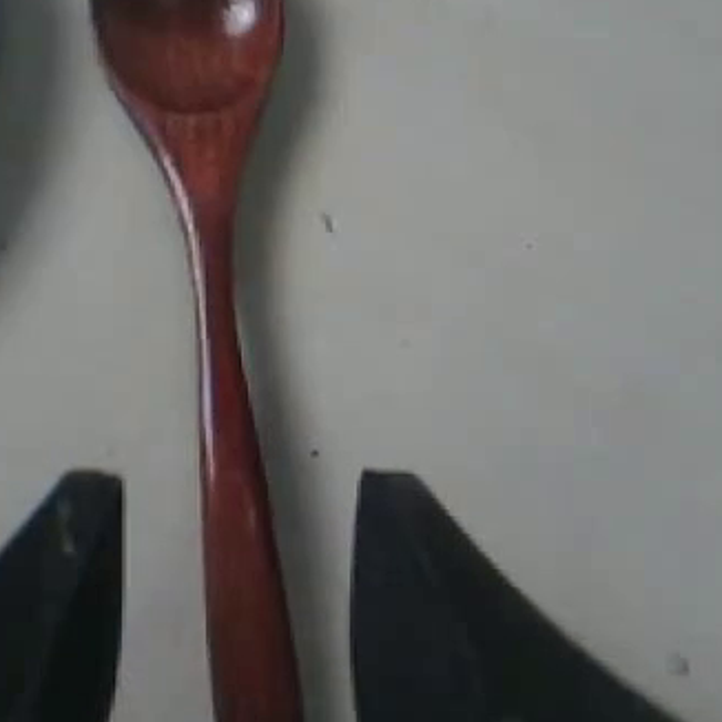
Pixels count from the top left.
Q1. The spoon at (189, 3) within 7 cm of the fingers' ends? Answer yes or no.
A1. No

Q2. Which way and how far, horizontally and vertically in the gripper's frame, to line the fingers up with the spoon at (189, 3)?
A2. Left by 1.1 cm / up by 4.3 cm

